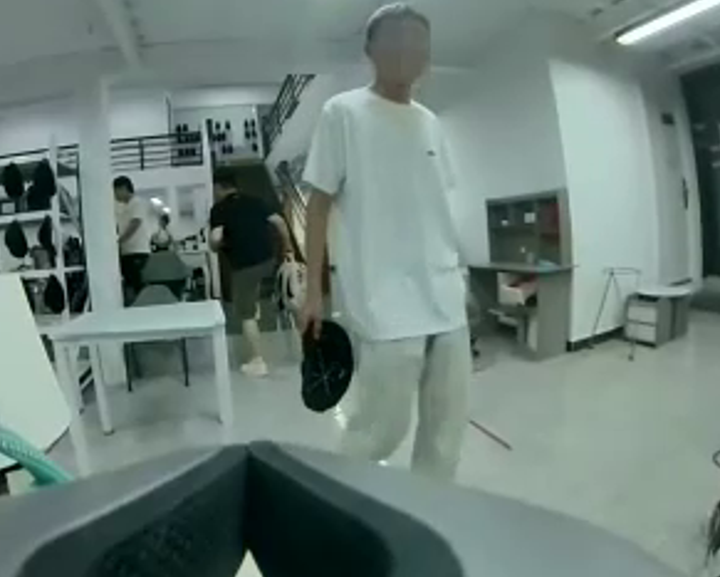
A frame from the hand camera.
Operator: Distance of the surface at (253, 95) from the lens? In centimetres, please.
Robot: around 475.5 cm
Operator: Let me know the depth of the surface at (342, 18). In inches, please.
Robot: around 109.8 in
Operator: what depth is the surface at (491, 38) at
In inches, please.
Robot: around 134.1 in
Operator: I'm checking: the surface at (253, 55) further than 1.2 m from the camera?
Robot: yes
